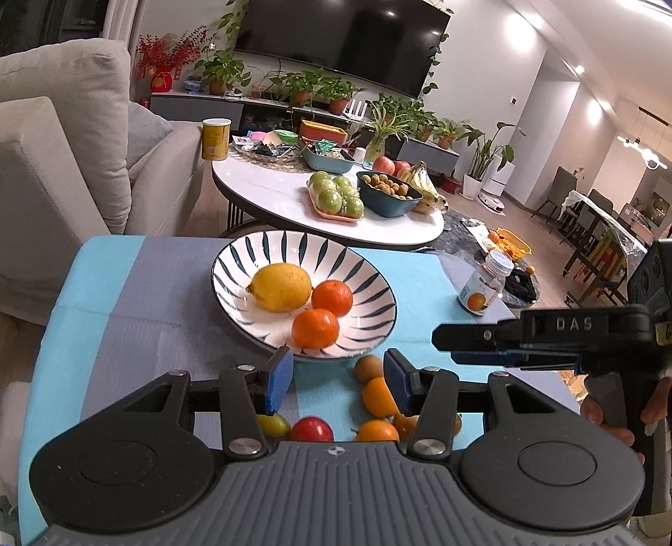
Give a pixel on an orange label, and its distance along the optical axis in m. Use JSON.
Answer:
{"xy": [483, 290], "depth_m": 0.381}

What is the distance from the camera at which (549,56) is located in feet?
8.087

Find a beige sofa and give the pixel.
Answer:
(63,147)

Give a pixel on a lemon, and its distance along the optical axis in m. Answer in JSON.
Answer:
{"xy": [280, 287], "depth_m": 0.266}

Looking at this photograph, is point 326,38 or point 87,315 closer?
point 87,315

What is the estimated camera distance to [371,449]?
0.060m

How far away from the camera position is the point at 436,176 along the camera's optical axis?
2.974m

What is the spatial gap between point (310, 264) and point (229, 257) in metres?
0.098

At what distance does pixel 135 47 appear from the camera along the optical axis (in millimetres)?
1319

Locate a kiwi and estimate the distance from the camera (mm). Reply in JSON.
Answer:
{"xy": [368, 368], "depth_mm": 254}

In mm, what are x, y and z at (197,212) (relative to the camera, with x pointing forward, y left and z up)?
(1369, 656, 327)

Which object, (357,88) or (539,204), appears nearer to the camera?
(357,88)

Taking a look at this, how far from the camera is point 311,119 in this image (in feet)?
6.977

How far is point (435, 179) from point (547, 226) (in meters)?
2.128

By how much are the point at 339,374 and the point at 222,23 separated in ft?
7.928

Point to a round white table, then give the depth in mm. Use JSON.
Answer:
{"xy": [273, 198], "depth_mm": 744}

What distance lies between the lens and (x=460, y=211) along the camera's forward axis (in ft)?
8.809

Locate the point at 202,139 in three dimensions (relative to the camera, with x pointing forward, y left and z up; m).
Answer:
(0.807, 0.395, 0.421)

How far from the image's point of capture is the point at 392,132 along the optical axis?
45.13 inches

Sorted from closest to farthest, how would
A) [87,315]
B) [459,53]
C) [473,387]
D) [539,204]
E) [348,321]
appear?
[473,387]
[87,315]
[348,321]
[459,53]
[539,204]

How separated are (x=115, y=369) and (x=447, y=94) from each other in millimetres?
3189

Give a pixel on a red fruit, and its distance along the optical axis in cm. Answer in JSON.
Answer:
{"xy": [312, 429], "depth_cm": 18.9}

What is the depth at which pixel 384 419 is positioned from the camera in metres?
0.230
